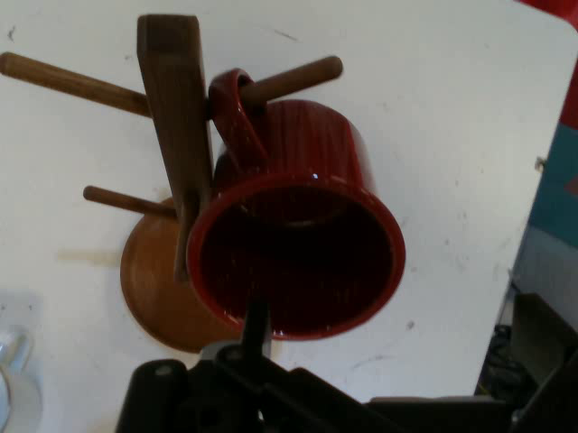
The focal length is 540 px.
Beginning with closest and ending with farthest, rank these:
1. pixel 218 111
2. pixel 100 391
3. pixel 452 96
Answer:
pixel 218 111
pixel 100 391
pixel 452 96

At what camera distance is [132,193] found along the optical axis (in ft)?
1.689

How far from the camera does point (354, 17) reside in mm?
609

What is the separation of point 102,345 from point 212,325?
0.309 ft

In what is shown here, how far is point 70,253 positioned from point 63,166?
8.8 cm

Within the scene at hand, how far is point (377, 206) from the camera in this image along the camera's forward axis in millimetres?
233

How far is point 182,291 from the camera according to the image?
18.42 inches

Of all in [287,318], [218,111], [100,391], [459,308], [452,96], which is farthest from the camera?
[452,96]

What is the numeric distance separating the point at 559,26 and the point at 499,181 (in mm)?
220

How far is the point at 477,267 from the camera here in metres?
0.509

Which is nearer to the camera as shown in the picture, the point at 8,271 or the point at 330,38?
the point at 8,271

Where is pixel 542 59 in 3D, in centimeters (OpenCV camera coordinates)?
(27.6, -17.1, 60.3)

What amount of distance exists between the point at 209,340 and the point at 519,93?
16.13 inches

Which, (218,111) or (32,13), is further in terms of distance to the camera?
(32,13)

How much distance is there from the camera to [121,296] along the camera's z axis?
0.479 metres

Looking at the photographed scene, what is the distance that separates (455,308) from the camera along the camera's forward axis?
0.493 metres

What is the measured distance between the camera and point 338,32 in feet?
1.967

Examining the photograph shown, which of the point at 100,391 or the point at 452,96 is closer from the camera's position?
the point at 100,391

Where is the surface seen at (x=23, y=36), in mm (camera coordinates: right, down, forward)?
(-275, -186, 570)

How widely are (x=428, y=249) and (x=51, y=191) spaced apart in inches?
13.95

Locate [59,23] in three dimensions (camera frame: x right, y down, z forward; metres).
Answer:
(-0.242, -0.204, 0.580)

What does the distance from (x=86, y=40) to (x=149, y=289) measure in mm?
284

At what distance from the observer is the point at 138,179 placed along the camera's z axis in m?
0.521
